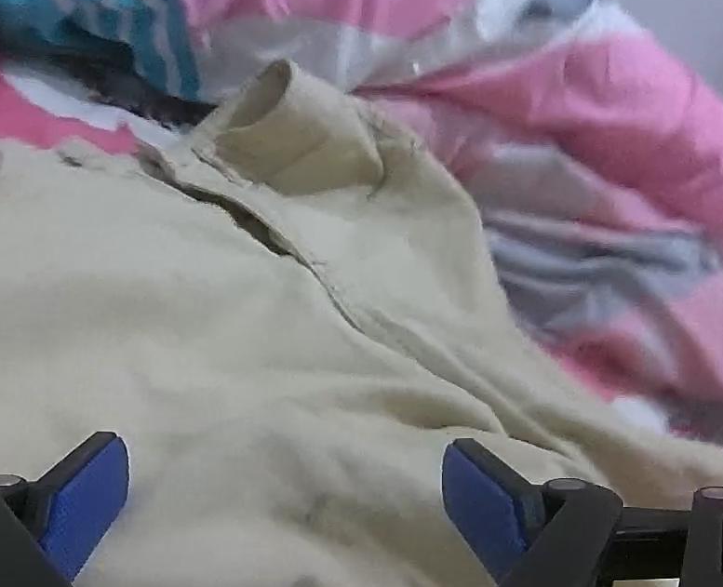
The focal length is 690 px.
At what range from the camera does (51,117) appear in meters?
0.379

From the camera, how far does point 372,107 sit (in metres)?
0.473

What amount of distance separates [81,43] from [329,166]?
0.195 metres

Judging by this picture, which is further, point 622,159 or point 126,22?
point 622,159

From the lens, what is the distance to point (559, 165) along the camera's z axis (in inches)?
20.70

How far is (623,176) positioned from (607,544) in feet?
1.727

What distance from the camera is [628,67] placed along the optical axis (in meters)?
0.516

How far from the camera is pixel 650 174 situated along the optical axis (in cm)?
55.9

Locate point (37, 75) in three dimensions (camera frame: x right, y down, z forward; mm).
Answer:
(-219, -150, 421)

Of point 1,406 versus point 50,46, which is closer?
point 1,406

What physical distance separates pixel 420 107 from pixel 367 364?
27.5cm

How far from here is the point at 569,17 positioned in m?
0.489

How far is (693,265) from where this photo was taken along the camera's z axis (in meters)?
0.582

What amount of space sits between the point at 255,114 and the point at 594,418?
27.9 centimetres

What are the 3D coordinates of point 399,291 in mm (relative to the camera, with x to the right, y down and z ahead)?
(20, -1, 365)

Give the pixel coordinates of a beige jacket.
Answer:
(209, 325)

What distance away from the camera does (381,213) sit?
44.9 cm

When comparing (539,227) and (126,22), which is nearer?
(126,22)
